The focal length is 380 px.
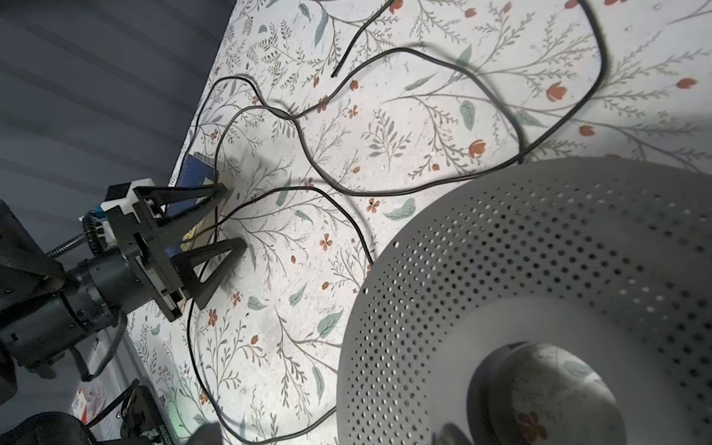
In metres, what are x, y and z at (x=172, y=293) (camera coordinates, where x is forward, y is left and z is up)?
(0.349, 0.178, -0.065)

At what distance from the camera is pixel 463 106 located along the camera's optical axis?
0.911ft

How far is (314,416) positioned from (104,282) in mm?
200

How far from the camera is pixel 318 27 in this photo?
16.25 inches

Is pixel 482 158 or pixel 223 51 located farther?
pixel 223 51

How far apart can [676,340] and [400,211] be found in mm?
181

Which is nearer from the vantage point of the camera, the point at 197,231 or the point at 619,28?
the point at 619,28

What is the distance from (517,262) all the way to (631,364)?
4.9 cm

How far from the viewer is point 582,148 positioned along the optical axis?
0.224 meters

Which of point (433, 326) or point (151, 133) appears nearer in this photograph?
point (433, 326)

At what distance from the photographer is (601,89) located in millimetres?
225

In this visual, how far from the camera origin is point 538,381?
20.8 centimetres

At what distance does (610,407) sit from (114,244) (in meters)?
0.362

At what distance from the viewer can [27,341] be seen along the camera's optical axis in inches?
10.60

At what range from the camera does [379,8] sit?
35.9 centimetres

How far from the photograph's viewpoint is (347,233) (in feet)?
1.042

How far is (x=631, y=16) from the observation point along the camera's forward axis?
226 millimetres

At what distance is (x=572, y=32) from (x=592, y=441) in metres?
0.216

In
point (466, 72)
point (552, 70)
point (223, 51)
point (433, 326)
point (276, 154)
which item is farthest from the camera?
point (223, 51)

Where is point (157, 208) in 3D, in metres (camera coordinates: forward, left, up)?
(0.316, 0.174, 0.011)

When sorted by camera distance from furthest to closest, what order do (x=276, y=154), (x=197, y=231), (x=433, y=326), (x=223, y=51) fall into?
(x=223, y=51)
(x=197, y=231)
(x=276, y=154)
(x=433, y=326)

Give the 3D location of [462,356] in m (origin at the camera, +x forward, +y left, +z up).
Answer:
(0.170, -0.046, -0.056)

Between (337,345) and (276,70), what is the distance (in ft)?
1.022
